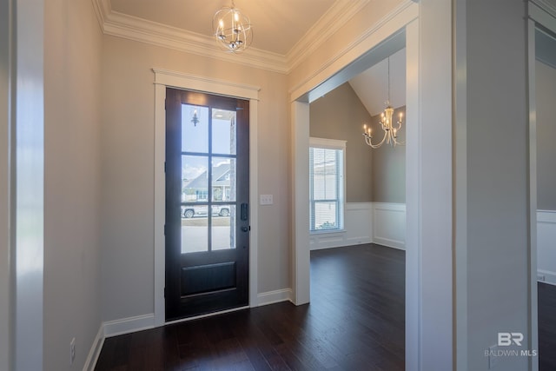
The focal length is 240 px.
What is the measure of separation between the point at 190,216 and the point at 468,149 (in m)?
2.36

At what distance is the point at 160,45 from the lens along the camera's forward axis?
2.44m

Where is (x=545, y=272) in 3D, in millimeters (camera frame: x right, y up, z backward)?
(3768, -1225, -3408)

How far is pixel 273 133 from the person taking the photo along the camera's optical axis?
294 centimetres

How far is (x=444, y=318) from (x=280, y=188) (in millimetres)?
2020

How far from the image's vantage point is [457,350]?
1221 millimetres

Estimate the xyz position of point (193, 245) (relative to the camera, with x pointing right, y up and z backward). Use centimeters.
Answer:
(-89, -63, -253)

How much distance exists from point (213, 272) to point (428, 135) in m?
2.33

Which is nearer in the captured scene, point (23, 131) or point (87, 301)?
point (23, 131)

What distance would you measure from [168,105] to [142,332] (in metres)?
2.20

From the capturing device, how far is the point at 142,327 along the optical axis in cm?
230

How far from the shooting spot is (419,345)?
140cm

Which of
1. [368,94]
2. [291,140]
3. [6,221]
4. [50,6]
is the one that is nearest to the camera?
[6,221]

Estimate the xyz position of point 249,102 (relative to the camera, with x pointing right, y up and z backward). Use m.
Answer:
(-0.33, 0.97, -2.81)

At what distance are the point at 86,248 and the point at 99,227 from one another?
448 mm

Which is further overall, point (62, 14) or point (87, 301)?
point (87, 301)

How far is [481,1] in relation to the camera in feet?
4.62

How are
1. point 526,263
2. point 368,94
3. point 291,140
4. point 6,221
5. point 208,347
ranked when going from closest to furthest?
point 6,221, point 526,263, point 208,347, point 291,140, point 368,94

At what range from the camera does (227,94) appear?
2682mm

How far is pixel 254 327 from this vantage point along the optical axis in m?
2.36

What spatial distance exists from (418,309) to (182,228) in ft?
6.94

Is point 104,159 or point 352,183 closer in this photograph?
point 104,159

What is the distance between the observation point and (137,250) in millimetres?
2299
